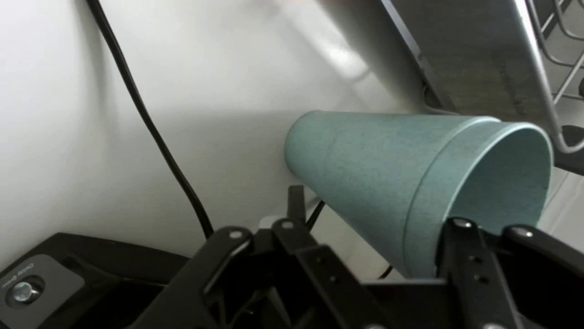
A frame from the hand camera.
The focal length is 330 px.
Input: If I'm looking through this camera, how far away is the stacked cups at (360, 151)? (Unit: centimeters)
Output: 17.7 cm
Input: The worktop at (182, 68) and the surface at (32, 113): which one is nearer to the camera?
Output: the surface at (32, 113)
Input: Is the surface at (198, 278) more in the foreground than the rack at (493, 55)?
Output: yep
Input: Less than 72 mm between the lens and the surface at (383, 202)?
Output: nope
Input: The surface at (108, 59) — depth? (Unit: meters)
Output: 0.179 m
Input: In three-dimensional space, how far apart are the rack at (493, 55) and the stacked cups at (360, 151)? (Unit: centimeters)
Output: 8.8 cm
